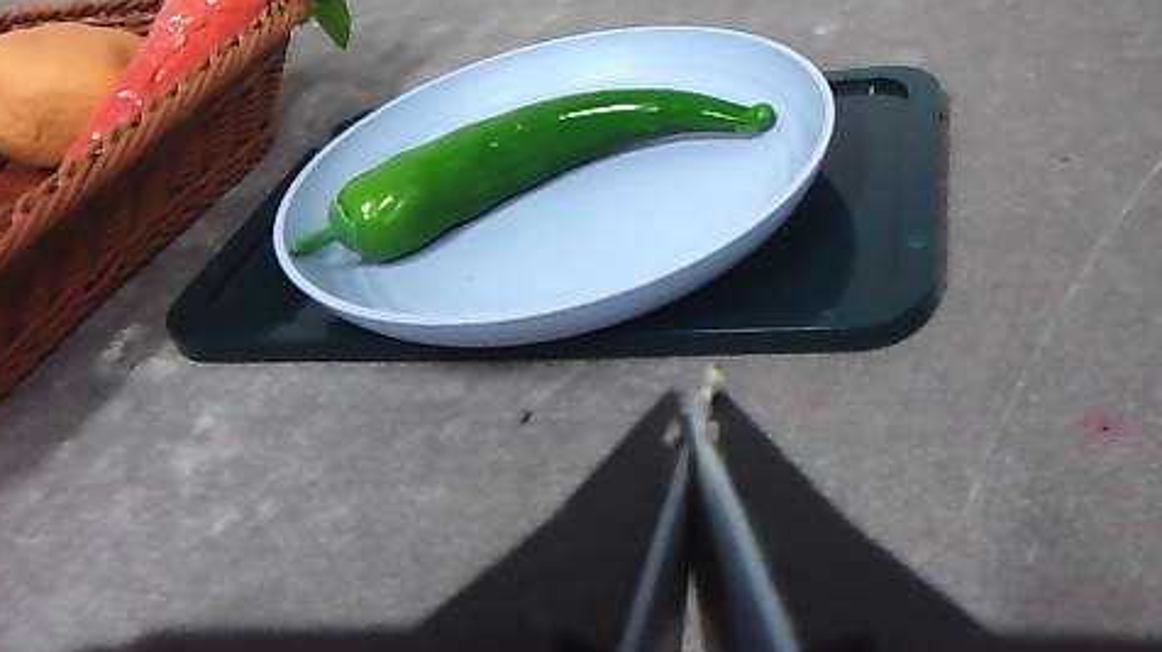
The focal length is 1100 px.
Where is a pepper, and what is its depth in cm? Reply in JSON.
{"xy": [389, 211], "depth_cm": 37.7}
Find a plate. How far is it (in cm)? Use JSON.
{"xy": [628, 233], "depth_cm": 38.1}
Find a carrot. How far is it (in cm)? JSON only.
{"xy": [216, 1], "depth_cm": 47.0}
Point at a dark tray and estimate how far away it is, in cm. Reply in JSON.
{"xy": [850, 277], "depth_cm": 34.1}
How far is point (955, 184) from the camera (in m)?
0.38
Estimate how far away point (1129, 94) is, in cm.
40.2
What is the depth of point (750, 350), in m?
0.33
